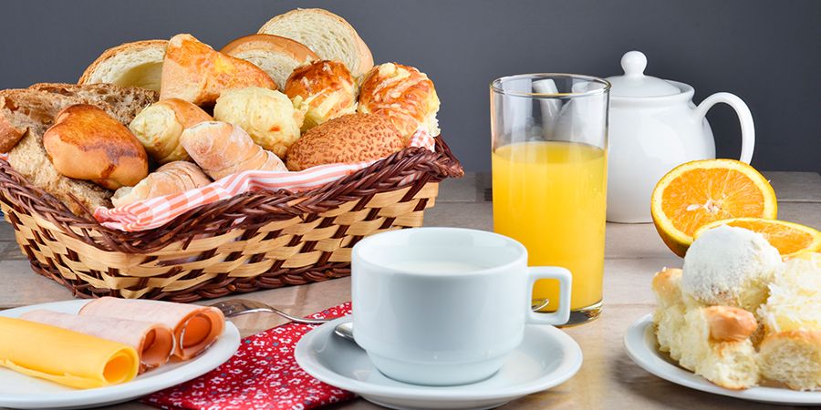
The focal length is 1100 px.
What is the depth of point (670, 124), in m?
0.838
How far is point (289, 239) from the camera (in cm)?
68.8
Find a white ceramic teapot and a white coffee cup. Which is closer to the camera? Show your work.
White ceramic teapot: pixel (658, 135), depth: about 83.3 cm
White coffee cup: pixel (444, 302), depth: about 49.6 cm
Comparison: 49.6 < 83.3
Closer: white coffee cup
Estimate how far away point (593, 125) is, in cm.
60.5
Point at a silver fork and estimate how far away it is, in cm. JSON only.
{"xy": [261, 308], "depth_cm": 60.4}
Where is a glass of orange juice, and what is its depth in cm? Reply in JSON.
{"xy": [553, 178], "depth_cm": 60.2}
